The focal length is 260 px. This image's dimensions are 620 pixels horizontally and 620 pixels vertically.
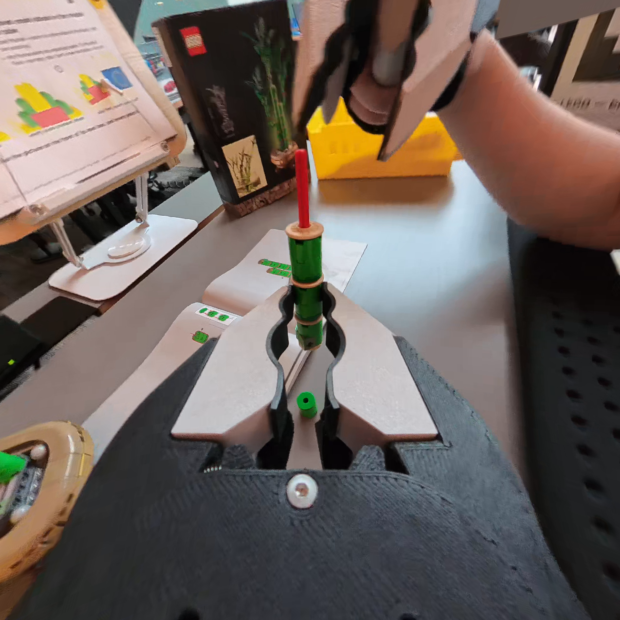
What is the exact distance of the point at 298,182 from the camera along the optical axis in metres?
0.104

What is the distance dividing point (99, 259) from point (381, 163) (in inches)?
21.65

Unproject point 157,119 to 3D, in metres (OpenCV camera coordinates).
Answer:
(-0.229, -0.286, 0.391)

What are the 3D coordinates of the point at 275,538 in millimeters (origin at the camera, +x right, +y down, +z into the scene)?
(-6, 39, 44)

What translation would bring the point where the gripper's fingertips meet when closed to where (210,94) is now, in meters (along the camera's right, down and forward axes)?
(-0.143, -0.297, 0.224)

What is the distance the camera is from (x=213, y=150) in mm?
423

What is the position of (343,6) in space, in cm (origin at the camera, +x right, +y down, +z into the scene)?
(1.6, -14.1, 12.0)

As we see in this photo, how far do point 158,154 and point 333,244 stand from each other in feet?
0.940

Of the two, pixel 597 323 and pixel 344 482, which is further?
pixel 597 323

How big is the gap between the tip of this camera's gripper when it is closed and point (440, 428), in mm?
104

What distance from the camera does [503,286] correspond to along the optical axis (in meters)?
0.313

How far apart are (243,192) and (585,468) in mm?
542

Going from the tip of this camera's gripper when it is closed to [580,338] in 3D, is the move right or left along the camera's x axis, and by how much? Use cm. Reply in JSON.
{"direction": "right", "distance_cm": 24.5}

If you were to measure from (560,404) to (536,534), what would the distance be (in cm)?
21.8

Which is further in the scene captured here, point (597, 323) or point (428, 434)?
point (597, 323)

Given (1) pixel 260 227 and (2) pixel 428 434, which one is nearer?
(2) pixel 428 434

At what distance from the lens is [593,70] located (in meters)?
0.435

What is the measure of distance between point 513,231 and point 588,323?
163 mm

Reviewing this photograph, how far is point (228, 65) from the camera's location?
1.223 ft

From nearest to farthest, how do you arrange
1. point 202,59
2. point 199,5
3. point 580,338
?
point 580,338, point 202,59, point 199,5

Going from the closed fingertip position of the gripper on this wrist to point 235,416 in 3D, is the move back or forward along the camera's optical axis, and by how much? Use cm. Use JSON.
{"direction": "back", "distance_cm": 8.5}

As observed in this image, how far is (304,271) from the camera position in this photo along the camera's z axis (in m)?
0.126

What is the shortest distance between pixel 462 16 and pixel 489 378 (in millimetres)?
253

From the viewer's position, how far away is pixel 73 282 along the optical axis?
0.420 metres

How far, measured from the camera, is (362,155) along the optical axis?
20.19 inches

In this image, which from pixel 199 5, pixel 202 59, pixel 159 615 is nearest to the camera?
pixel 159 615

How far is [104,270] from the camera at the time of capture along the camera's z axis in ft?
1.421
